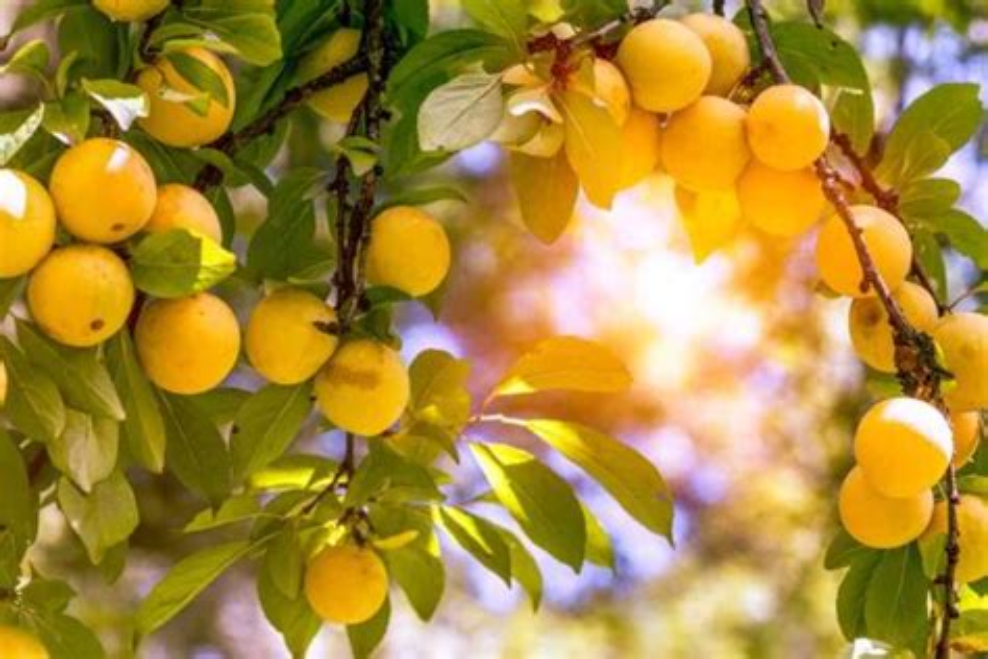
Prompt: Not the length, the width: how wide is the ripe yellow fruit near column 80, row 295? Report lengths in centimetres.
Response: 2.7 cm.

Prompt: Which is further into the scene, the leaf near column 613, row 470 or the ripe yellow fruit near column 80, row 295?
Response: The leaf.

